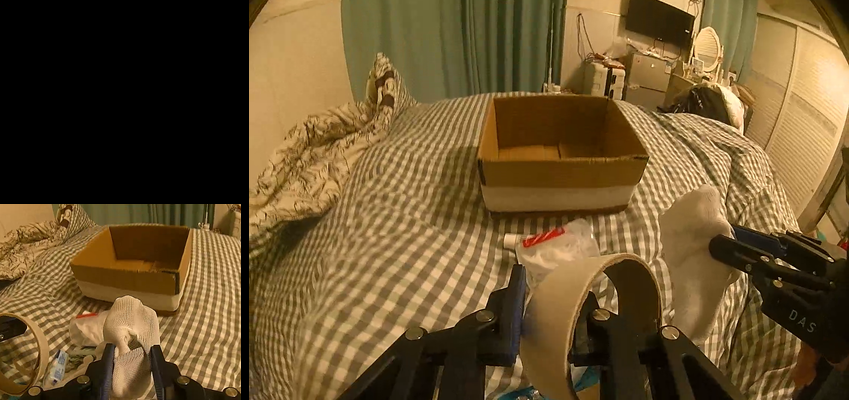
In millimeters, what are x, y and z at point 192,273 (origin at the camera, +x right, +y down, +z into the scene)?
(179, -74, 379)

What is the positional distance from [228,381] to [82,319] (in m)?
0.268

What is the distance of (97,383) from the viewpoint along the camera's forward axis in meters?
0.073

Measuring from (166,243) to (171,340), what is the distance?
0.246 metres

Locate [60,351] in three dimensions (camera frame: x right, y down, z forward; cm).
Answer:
(-9.6, 7.7, 24.0)

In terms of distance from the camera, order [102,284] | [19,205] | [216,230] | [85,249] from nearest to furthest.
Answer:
1. [102,284]
2. [85,249]
3. [19,205]
4. [216,230]

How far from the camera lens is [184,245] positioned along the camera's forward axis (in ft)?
1.178

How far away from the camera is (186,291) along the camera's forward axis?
338mm

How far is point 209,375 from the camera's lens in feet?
0.643

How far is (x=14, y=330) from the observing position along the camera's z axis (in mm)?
144

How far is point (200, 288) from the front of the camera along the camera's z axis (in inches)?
13.17

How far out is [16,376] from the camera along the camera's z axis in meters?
0.201

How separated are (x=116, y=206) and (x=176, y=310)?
1.421 metres

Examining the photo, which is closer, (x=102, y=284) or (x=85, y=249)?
(x=102, y=284)

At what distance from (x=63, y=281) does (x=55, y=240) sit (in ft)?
0.776

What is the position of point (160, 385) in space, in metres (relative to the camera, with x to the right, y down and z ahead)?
(0.020, 0.042, 0.073)

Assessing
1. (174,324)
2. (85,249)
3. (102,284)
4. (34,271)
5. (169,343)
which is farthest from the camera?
(34,271)

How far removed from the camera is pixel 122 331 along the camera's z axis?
0.118 metres

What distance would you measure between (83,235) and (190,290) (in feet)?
1.807

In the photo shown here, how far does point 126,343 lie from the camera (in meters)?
0.115

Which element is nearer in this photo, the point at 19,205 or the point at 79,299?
the point at 79,299

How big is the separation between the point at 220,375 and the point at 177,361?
0.246 feet

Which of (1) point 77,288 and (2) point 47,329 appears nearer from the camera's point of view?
(2) point 47,329
